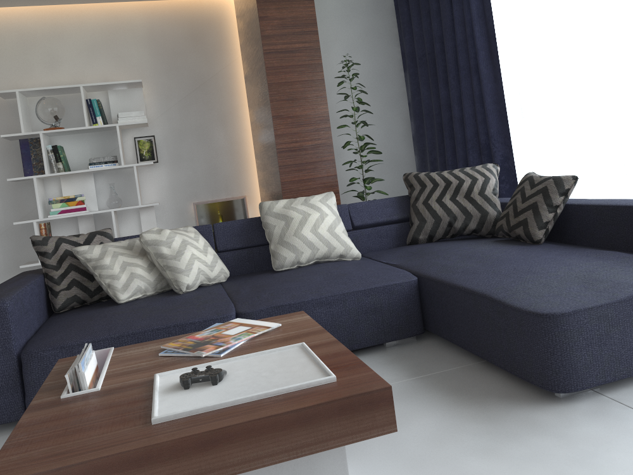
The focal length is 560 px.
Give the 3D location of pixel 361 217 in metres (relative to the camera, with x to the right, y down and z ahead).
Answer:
(0.27, -0.12, 3.42)

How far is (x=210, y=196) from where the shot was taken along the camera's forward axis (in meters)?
5.26

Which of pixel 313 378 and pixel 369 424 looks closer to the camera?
pixel 369 424

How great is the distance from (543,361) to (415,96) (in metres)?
3.99

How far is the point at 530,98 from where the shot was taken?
3.89 m

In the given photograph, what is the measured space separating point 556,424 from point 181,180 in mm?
4148

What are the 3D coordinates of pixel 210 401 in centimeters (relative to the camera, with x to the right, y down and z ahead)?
(-23, 36, 127)

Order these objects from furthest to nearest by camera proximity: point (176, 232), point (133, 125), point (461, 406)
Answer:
point (133, 125) → point (176, 232) → point (461, 406)

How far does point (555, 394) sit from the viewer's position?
186cm

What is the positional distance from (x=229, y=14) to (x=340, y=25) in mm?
1084

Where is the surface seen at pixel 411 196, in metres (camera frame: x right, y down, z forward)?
(0.59, -0.25, 3.43)

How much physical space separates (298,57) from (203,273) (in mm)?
2102

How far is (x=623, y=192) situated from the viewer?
3209 mm

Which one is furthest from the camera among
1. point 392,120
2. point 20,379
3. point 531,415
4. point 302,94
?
point 392,120

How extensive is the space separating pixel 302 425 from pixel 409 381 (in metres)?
1.04

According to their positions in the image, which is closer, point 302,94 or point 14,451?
point 14,451

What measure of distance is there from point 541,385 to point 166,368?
1165 millimetres

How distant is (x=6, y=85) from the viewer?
4.74 metres

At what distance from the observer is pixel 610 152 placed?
129 inches

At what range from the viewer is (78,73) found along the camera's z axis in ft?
16.0

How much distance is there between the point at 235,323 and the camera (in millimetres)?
1889

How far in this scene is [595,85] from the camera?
3310 millimetres

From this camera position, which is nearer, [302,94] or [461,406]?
[461,406]
